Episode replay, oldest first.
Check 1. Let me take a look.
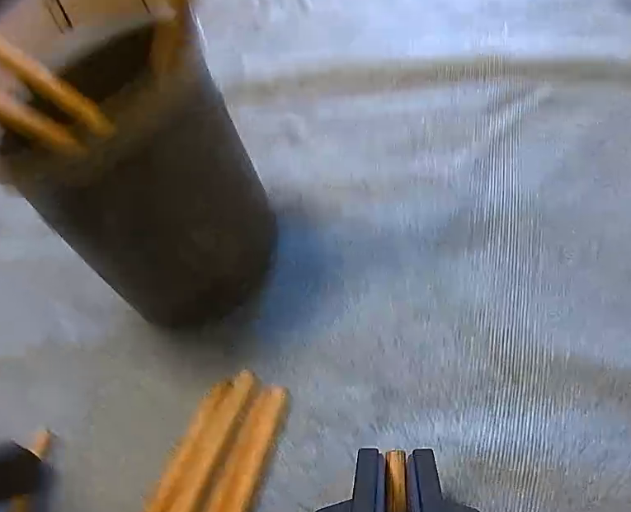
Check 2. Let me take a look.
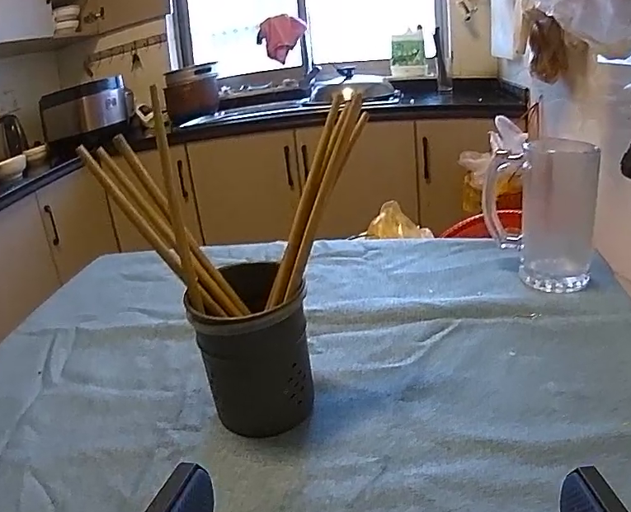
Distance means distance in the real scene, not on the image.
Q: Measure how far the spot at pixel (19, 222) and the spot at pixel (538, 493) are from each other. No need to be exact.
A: 144 cm
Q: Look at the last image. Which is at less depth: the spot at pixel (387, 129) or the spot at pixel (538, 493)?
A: the spot at pixel (538, 493)
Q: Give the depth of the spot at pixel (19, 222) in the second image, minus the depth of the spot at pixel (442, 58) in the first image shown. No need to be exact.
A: 101 cm
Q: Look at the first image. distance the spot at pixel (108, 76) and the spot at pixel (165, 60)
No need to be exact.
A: 5 cm
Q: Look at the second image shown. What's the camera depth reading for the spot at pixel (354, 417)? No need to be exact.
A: 34 cm
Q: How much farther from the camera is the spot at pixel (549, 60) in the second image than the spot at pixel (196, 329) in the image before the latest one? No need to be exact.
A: 76 cm
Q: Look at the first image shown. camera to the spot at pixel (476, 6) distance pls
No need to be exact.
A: 30 cm
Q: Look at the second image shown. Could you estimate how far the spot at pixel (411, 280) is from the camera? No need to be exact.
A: 53 cm
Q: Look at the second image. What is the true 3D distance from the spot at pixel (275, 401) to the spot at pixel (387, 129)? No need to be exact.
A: 126 cm
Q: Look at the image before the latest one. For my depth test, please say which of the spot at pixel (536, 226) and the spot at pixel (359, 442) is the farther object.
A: the spot at pixel (536, 226)
